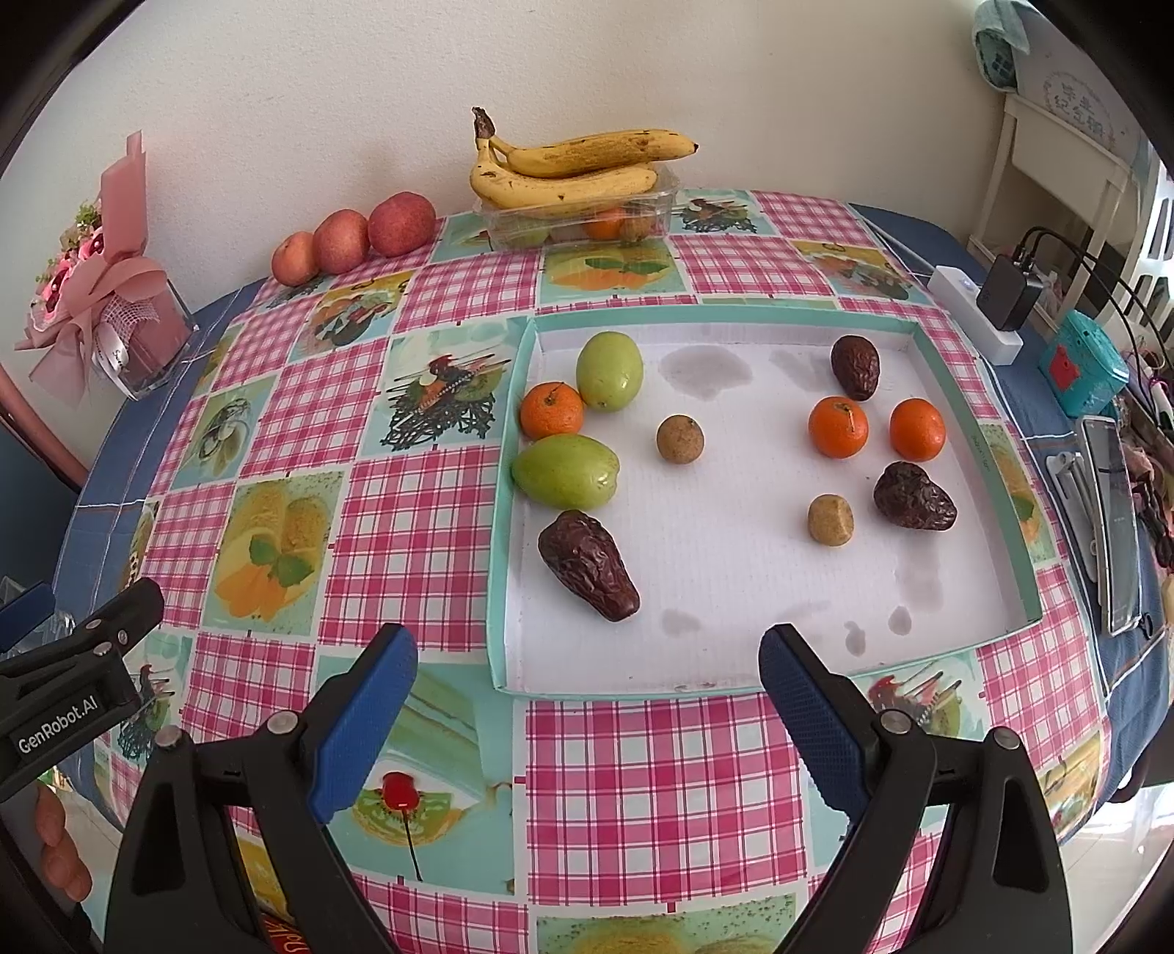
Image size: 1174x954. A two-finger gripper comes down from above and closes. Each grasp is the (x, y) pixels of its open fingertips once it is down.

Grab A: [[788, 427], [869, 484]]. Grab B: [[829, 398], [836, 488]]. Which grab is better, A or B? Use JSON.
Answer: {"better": "B", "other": "slips"}

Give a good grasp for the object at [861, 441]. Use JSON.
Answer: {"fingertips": [[790, 414], [873, 465]]}

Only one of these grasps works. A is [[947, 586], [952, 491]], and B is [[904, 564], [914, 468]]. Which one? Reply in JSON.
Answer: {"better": "B", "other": "slips"}

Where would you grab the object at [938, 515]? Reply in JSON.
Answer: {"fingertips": [[877, 462], [933, 556]]}

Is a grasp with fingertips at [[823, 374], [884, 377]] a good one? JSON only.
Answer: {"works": true}

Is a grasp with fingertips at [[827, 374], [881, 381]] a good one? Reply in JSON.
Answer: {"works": true}

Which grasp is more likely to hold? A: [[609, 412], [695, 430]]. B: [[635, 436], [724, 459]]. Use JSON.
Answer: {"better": "B", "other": "finger_hits_object"}

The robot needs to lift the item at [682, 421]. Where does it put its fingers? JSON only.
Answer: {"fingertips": [[637, 445], [720, 455]]}

